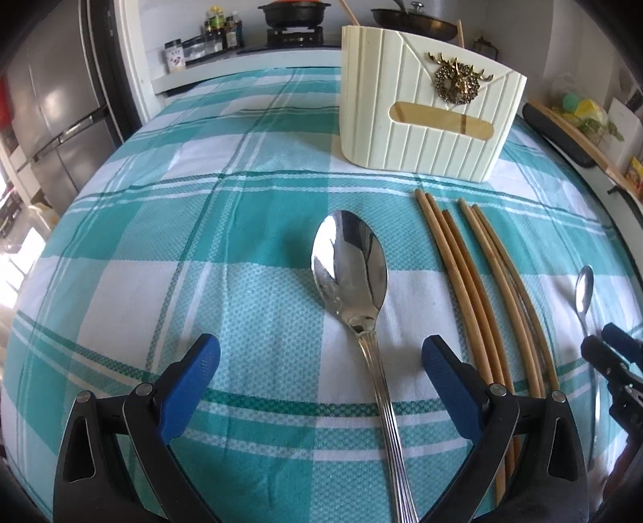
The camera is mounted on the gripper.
Looking at this photo, what's the depth of pixel [423, 285] (cm)? Reply in plain English.
13.7cm.
Tell me how far it is between pixel [259, 227] and pixel [162, 96]. (Unit: cm) Reply in plain English.
Looks like 73.3cm.
Give the depth of pixel [394, 274] relative to the camera. (Unit: cm) Reply in plain English.
It's 14.2cm away.
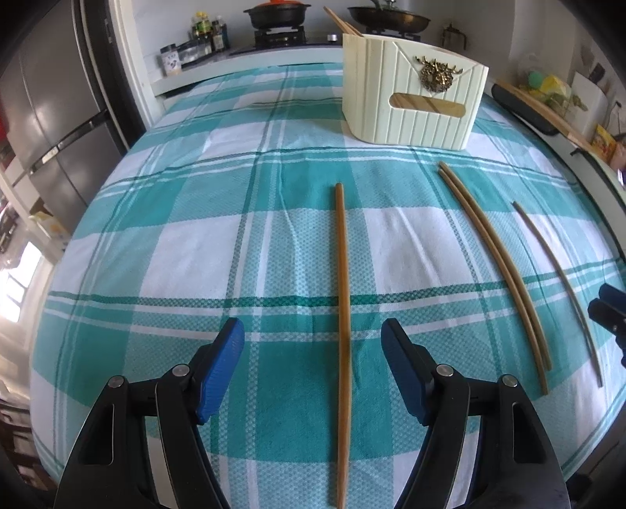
Looking at this photo, what's the depth of pixel [200, 354] (cm)? Reply in plain English.
8.5cm.
Tell me how far it is between pixel [200, 354] and pixel [145, 351]. (Unit: cm) Reply in plain English.
Looks like 8.3cm.
Give the depth of pixel [360, 89] relative to the camera. (Unit: cm) Reply in plain English.
It's 20.3cm away.
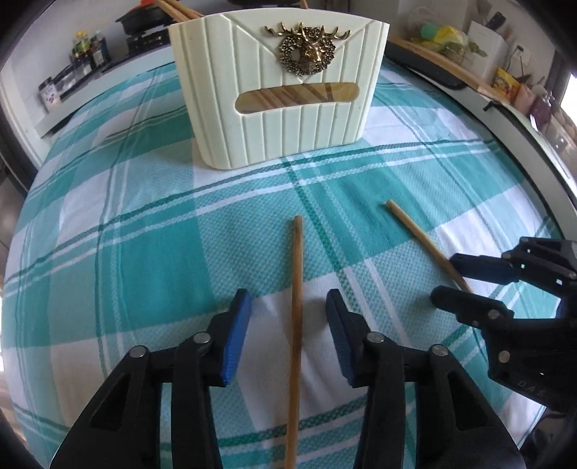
Looking at this photo, what's the depth of pixel [174, 162] (cm)? Reply in plain English.
18.0cm.
Tell me how far it is between pixel [289, 376] and pixel [206, 158]. (Unit: cm) Reply in plain English.
Looks like 17.0cm.
Give the depth of pixel [317, 359] relative to the camera. (Unit: cm) Reply in plain English.
It's 10.7cm away.
